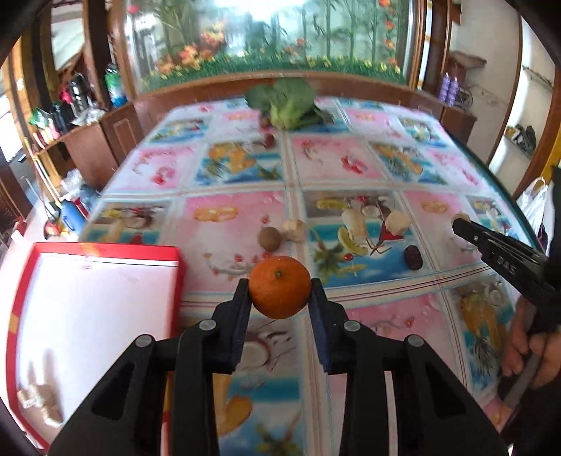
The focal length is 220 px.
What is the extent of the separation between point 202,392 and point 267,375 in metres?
0.108

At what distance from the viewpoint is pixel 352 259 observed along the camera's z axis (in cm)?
19.9

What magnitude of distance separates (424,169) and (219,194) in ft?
1.114

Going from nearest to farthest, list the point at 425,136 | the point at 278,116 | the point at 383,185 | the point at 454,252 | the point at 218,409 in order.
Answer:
1. the point at 218,409
2. the point at 454,252
3. the point at 383,185
4. the point at 278,116
5. the point at 425,136

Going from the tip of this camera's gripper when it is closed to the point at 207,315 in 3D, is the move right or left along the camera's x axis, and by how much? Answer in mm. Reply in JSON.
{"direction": "left", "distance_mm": 59}

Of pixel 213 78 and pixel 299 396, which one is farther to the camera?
pixel 213 78

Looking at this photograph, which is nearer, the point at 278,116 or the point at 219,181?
the point at 219,181

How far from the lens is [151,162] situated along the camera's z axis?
0.315 m

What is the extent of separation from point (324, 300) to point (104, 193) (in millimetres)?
350

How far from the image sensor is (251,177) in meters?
0.281

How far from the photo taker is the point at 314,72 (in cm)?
96.7

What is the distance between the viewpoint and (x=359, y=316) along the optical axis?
0.532 ft

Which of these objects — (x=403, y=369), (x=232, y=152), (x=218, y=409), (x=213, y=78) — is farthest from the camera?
(x=213, y=78)

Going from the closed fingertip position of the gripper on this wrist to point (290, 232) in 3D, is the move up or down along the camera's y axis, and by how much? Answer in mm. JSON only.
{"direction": "up", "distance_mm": 34}

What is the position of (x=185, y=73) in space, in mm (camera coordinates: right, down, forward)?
(-531, -903, 902)

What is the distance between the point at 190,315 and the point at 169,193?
177 mm

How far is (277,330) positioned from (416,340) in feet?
0.378

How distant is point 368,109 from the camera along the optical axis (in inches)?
17.71

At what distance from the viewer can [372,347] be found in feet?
0.208

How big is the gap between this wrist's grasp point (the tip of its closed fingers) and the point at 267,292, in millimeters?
33

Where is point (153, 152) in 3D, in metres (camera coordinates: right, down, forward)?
(-0.234, -0.148, 0.336)

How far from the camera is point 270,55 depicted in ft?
3.023

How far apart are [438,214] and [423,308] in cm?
14.9

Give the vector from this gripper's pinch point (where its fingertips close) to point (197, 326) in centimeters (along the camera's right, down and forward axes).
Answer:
(-3.1, 0.3, -5.6)

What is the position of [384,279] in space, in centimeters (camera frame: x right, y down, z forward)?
(10.0, 4.6, 18.3)

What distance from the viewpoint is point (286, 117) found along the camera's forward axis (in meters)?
0.351

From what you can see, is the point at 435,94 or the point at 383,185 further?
the point at 435,94
